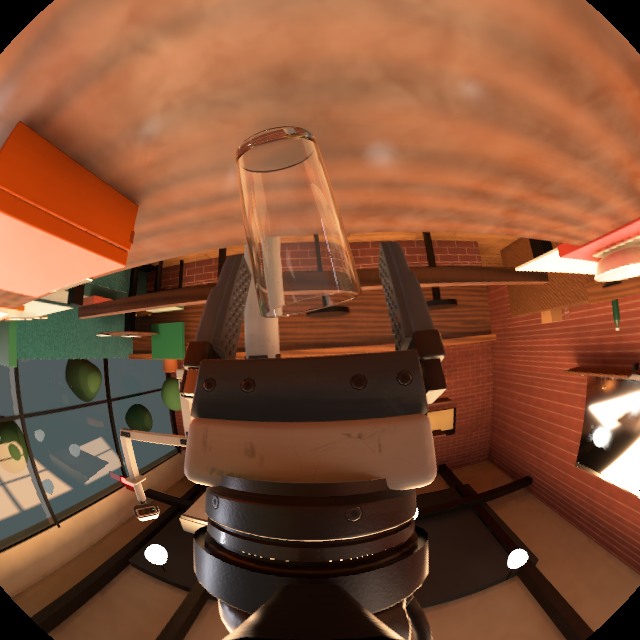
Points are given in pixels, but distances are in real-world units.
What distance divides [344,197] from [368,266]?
6.777ft

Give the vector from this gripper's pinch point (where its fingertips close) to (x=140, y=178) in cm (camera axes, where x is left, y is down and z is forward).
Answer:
(13.1, -7.4, 0.6)

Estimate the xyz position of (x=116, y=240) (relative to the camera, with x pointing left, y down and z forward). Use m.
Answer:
(0.159, -0.062, 0.143)

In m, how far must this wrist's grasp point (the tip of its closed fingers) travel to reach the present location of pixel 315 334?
2.086

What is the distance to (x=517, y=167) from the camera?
0.131 meters

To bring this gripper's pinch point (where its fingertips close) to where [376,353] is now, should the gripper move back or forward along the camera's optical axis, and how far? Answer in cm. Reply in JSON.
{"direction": "back", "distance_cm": 5.5}

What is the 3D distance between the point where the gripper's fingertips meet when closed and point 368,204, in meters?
0.128

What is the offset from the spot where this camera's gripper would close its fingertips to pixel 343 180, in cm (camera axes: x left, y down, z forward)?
(-2.3, -7.9, 5.1)

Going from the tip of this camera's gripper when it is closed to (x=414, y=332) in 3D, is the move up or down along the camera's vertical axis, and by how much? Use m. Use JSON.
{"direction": "down", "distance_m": 0.036}

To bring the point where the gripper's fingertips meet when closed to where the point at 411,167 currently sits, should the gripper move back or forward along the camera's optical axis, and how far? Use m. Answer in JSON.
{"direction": "forward", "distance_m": 0.031}

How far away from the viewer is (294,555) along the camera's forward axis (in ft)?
0.109

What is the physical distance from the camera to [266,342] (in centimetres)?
66.1

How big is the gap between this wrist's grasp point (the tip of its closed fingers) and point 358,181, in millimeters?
102

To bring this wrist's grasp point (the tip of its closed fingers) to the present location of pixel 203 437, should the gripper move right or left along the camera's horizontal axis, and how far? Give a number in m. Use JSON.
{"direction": "left", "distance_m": 0.028}

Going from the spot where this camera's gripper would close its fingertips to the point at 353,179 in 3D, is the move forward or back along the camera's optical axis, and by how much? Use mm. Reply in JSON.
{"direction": "forward", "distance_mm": 50}

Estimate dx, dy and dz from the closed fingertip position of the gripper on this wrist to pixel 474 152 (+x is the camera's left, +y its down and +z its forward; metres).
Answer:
(-0.116, -0.089, 0.002)

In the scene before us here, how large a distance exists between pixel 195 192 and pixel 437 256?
2.379 m

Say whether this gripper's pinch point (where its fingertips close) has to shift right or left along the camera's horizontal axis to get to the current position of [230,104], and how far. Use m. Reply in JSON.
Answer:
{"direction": "left", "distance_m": 0.044}

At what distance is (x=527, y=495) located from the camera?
7.022 feet

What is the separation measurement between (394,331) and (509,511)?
413.2 centimetres
